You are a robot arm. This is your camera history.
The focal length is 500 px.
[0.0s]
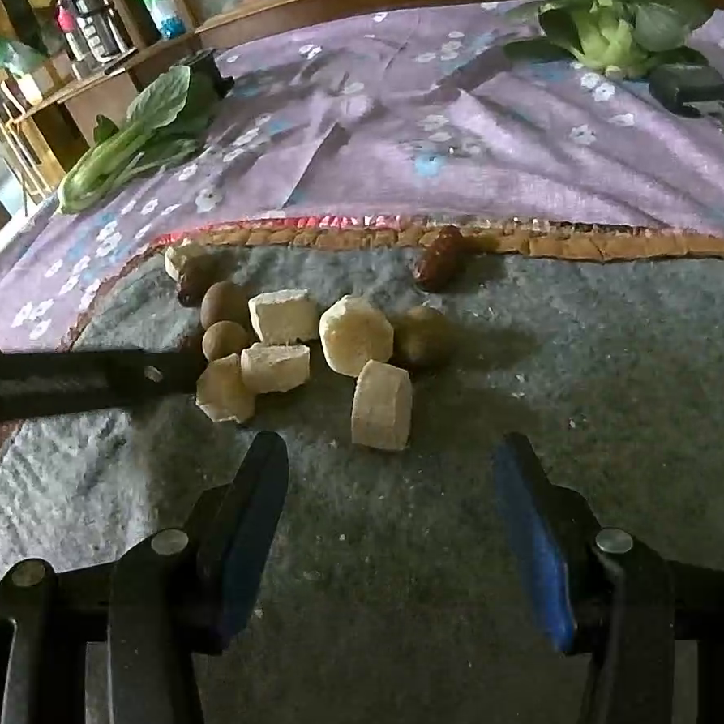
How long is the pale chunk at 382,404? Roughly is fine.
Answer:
It's about 28 mm long.
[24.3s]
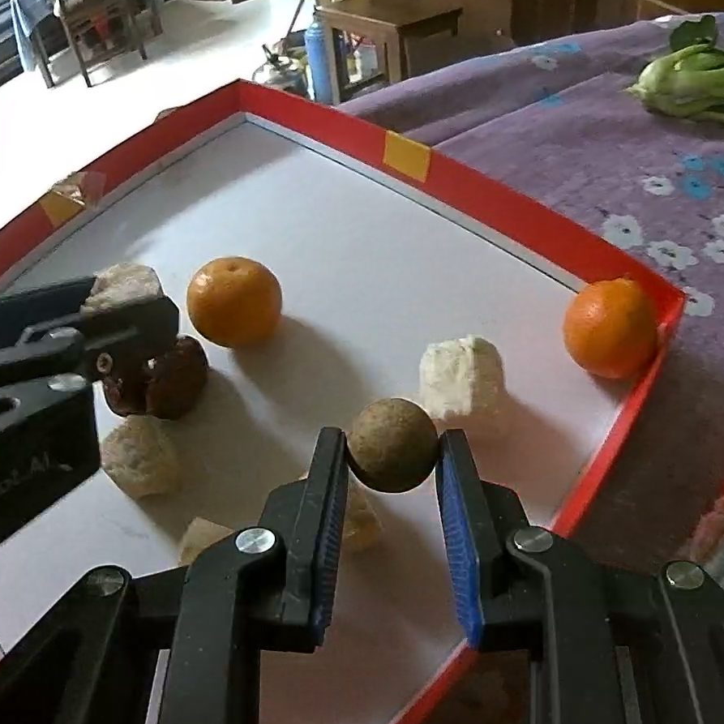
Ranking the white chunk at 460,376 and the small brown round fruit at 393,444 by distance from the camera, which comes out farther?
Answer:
That would be the white chunk.
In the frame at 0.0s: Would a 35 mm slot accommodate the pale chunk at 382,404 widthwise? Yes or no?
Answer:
yes
